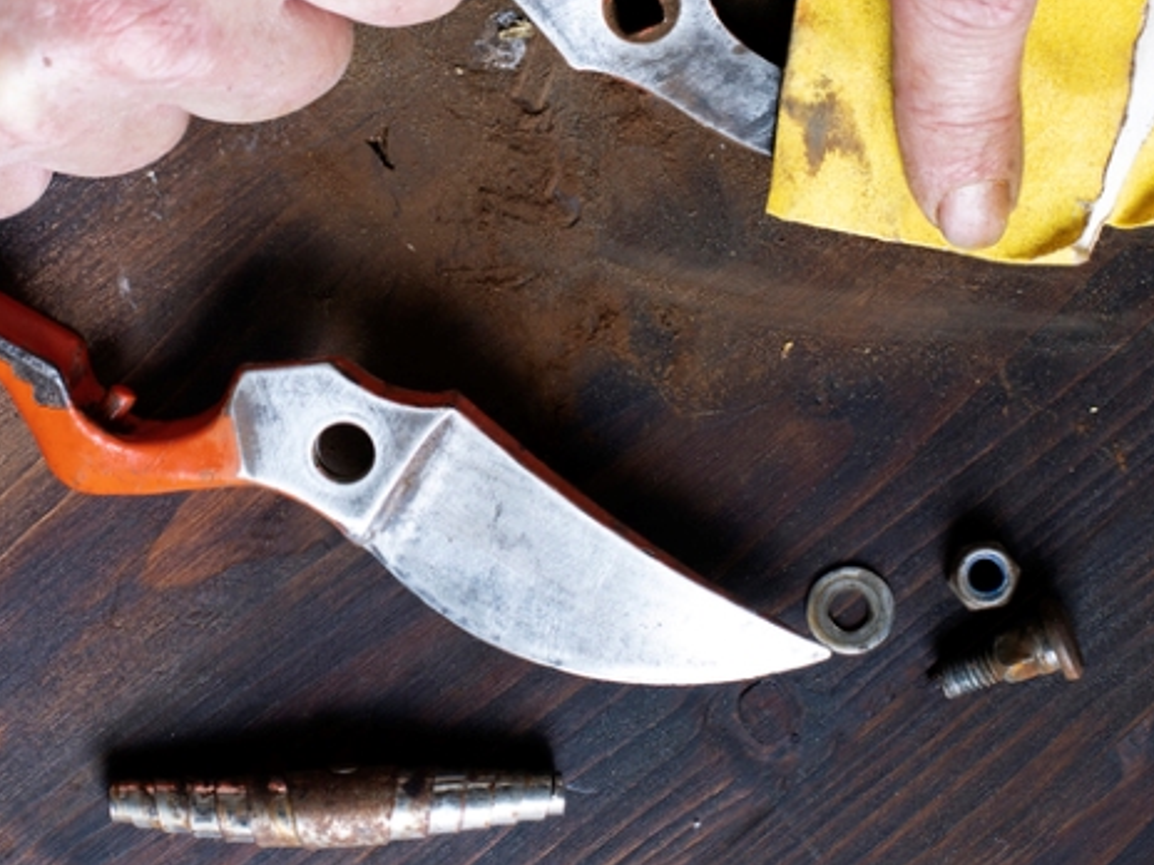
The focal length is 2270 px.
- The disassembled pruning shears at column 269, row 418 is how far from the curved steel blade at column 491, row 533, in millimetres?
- 35 mm.
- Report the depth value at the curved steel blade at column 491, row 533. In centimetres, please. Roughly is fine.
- 32 cm.
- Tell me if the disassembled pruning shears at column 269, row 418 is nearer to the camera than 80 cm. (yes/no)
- Yes.
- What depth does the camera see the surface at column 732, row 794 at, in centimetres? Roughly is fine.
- 34 cm.
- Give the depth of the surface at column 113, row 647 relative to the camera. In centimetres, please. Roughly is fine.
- 34 cm.
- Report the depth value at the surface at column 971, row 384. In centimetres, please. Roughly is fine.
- 34 cm.
